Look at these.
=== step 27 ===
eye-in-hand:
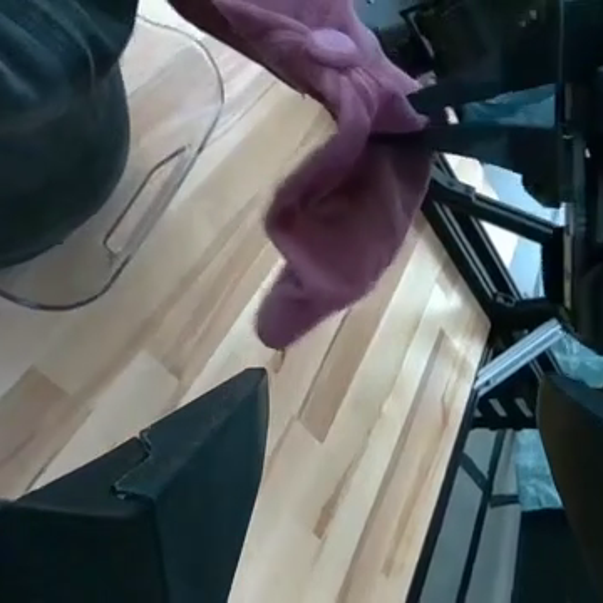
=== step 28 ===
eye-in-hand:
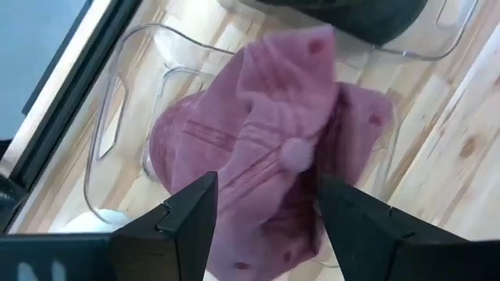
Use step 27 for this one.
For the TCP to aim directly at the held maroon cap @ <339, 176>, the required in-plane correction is 2.2 centimeters left and 3.1 centimeters up.
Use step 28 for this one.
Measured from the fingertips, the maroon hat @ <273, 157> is 3.2 centimeters away.
